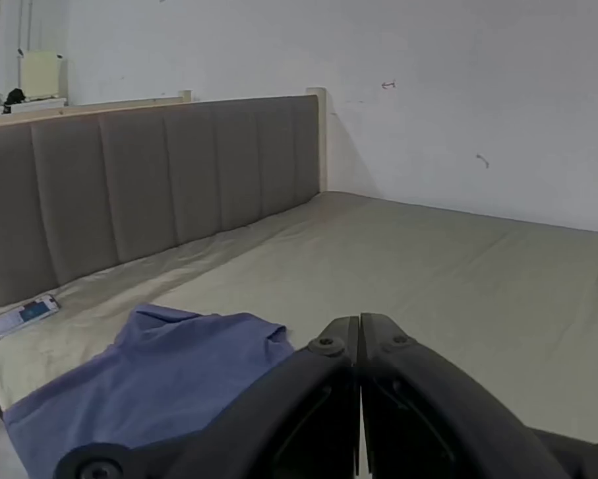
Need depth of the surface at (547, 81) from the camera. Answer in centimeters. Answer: approx. 80.5 centimetres
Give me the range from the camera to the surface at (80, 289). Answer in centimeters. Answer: approx. 73.6 centimetres
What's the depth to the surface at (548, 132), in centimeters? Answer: approx. 85.7 centimetres
